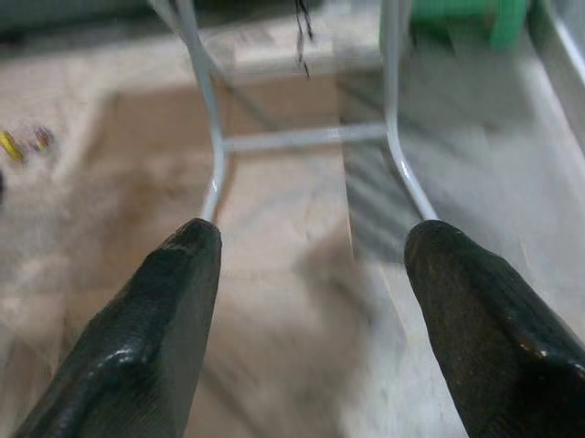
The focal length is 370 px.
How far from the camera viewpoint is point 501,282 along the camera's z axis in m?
0.066

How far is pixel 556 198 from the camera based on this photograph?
75.5 cm

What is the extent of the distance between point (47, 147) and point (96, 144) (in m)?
0.160

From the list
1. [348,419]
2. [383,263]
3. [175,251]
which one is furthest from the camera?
[383,263]

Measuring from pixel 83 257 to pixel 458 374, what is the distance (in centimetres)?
94.5

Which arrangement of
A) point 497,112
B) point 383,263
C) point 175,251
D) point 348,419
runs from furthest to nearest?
point 497,112
point 383,263
point 348,419
point 175,251

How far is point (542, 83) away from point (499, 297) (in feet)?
3.405

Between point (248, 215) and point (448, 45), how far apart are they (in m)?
0.692

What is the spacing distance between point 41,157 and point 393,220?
0.974 metres

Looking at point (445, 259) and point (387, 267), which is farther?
point (387, 267)

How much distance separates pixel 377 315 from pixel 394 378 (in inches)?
4.28

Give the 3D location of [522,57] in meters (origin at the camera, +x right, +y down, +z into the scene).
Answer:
(0.574, -0.381, 0.914)

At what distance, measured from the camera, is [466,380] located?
6.9 centimetres

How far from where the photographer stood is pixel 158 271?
6.8 centimetres

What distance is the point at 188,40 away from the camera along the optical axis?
65.9 cm

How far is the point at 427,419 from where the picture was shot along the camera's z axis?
59.6 cm

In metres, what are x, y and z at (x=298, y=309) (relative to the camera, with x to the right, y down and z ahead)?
(0.015, 0.188, 0.711)

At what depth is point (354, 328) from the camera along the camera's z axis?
67.8cm

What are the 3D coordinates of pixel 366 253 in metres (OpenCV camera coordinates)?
(0.153, 0.083, 0.742)

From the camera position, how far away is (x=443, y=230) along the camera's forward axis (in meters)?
0.089

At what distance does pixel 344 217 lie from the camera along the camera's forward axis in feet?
2.582

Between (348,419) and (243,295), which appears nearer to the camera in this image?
(348,419)
